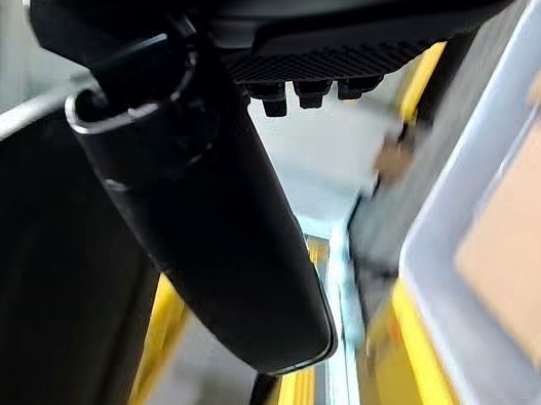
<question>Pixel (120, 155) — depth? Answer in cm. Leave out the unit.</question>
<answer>5</answer>
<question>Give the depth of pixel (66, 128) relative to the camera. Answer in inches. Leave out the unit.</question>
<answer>4</answer>
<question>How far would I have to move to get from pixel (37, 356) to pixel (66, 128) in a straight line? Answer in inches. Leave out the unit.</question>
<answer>4</answer>
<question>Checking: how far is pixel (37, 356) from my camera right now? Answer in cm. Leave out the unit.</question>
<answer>14</answer>
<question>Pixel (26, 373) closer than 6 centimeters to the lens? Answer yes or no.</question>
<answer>No.</answer>
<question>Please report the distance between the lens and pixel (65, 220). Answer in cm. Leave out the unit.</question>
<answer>14</answer>
